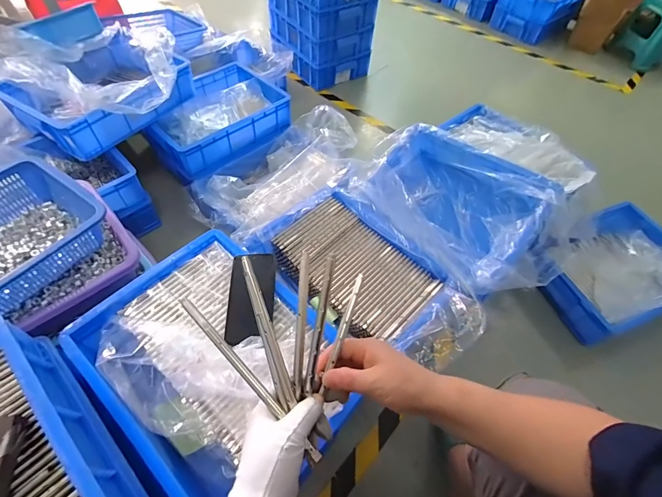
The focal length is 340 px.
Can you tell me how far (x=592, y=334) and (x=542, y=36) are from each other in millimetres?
1790

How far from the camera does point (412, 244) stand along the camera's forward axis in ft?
2.535

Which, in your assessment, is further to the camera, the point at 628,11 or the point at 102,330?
the point at 628,11

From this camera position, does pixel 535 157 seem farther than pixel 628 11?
No

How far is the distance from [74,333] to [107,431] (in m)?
0.170

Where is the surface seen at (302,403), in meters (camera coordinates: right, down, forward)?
(-0.027, 0.147, 0.325)

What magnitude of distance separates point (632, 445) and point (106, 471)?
1.834 ft

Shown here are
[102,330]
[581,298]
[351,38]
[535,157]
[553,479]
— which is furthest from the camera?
[351,38]

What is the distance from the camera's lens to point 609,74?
1.860 m

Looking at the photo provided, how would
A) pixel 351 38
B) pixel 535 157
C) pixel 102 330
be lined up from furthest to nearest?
pixel 351 38 → pixel 535 157 → pixel 102 330

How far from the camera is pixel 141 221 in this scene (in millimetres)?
985

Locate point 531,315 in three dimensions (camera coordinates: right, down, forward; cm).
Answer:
(56.0, 18.7, 95.8)

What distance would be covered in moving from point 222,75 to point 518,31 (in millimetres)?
1733

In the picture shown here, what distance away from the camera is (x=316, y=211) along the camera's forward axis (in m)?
0.859

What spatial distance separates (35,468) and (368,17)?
1.645 metres

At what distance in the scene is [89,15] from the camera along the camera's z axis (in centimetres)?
100.1

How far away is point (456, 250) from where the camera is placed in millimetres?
771

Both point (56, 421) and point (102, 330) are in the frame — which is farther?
point (102, 330)

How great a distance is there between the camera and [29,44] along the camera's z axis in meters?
0.916

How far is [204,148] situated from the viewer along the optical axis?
1.004 metres

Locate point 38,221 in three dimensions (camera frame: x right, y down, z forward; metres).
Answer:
(-0.556, -0.051, 0.653)

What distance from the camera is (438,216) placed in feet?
2.976

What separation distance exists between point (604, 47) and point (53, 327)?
2.702 m
